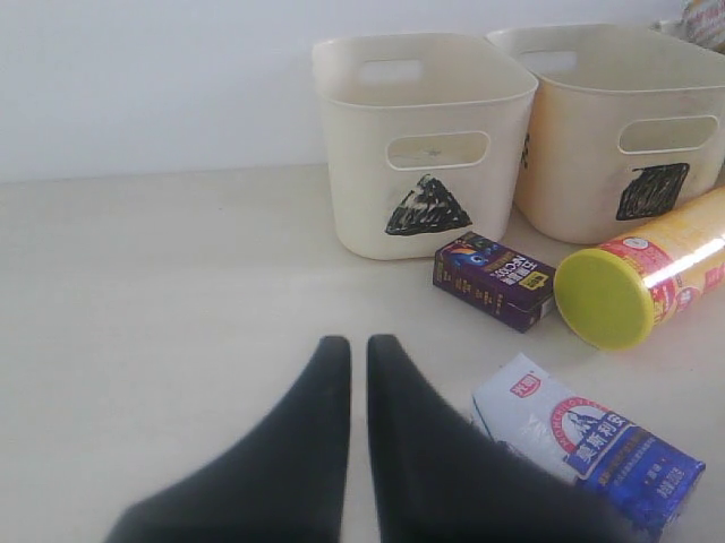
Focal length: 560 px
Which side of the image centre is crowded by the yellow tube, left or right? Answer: Right.
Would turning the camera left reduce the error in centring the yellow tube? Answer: No.
